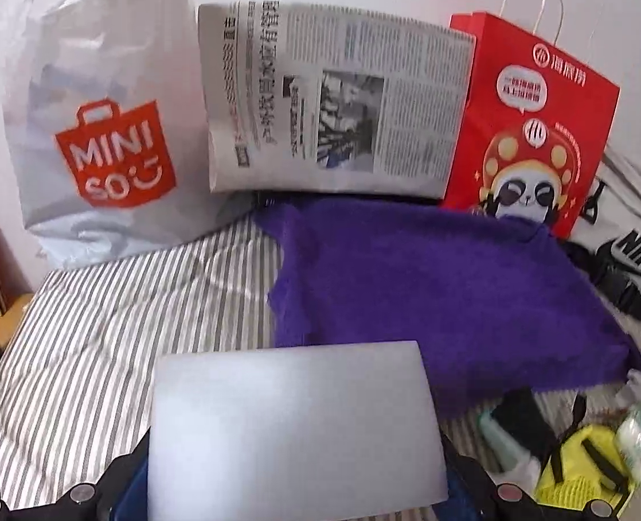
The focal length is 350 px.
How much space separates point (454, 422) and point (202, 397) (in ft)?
0.628

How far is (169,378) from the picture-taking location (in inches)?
3.25

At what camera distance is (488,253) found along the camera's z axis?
0.379 metres

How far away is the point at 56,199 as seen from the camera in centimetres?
24.9

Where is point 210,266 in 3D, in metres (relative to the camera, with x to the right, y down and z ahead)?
(-0.102, 0.004, 0.316)

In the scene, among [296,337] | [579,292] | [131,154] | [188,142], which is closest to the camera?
[296,337]

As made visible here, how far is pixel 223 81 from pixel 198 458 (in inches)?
11.69

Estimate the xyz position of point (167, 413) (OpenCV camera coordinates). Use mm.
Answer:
(-39, 38, 77)

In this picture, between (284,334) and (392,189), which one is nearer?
(284,334)

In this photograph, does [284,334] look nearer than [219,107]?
Yes

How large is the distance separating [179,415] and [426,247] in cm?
33.4

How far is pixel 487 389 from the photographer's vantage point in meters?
0.215

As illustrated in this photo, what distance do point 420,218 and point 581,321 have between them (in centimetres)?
21.4

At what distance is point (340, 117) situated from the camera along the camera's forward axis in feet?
1.083

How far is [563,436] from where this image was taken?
0.605 feet

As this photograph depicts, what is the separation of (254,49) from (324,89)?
7.7 centimetres

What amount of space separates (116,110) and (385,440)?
0.256 meters

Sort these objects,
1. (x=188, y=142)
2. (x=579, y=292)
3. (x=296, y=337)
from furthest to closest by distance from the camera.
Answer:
1. (x=579, y=292)
2. (x=188, y=142)
3. (x=296, y=337)

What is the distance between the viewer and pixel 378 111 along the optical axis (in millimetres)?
331

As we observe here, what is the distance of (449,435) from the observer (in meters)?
0.199

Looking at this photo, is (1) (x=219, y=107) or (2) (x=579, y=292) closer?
(1) (x=219, y=107)

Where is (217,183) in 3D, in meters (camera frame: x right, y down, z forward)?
(-0.080, -0.063, 0.268)

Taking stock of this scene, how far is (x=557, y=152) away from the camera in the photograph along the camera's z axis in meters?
0.356
